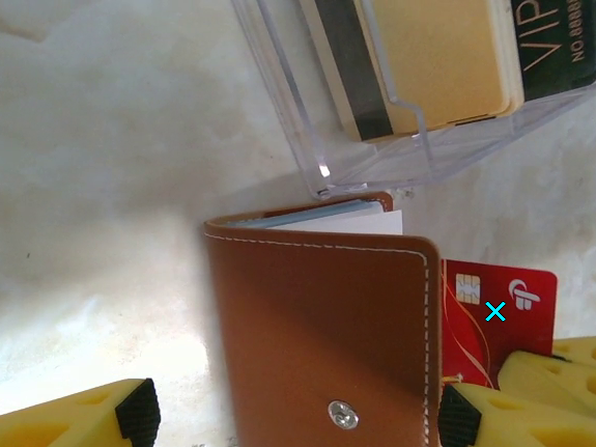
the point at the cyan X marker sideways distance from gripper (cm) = 7.0 to the right
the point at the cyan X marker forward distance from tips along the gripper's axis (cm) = 5.1
